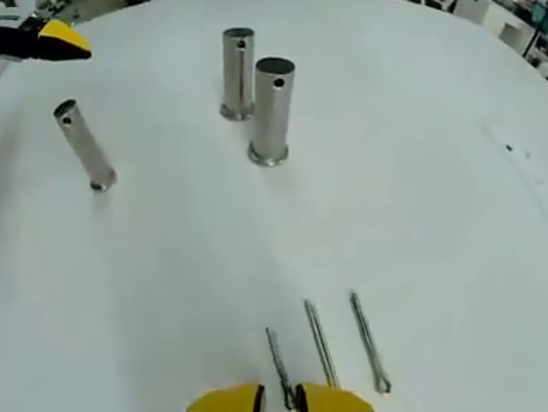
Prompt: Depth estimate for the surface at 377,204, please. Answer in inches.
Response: 6.8 in.

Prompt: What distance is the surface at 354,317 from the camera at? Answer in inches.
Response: Roughly 5.2 in from the viewpoint.

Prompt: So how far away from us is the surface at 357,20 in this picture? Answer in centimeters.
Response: The camera is 37.0 cm from the surface at 357,20.

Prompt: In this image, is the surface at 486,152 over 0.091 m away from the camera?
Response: yes

